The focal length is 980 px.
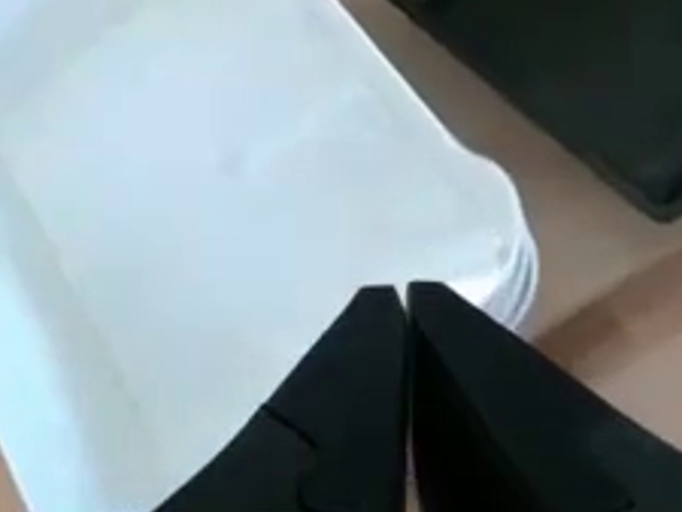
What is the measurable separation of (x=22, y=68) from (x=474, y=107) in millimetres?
167

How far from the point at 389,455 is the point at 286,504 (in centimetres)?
1.0

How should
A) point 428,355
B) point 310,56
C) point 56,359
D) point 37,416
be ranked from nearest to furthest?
point 428,355, point 37,416, point 56,359, point 310,56

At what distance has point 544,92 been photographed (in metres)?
0.368

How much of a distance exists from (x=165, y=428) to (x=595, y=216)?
16.5 centimetres

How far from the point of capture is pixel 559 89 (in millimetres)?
367

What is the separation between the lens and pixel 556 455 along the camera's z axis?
69 mm

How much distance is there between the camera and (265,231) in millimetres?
323

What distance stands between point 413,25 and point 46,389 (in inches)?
7.88

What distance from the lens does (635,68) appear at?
14.25 inches

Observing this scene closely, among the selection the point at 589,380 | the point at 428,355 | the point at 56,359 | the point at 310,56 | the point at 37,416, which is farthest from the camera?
the point at 589,380

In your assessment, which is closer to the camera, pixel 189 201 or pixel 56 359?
pixel 56 359

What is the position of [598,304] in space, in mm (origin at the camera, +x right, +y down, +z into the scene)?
(99, 18, 387)

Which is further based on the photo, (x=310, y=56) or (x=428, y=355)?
(x=310, y=56)

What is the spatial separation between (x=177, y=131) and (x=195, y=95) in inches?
0.56

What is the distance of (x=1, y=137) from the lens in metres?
0.349

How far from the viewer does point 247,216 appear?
325 mm

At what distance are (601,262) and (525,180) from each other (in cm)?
4.0

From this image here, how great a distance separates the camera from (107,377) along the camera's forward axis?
1.023 ft

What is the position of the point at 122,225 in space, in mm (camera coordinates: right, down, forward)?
(-75, -11, 334)

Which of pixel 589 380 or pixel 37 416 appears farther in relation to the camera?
pixel 589 380

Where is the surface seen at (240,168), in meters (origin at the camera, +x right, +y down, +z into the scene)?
(-0.034, -0.030, 0.330)

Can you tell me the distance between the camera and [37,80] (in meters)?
0.347
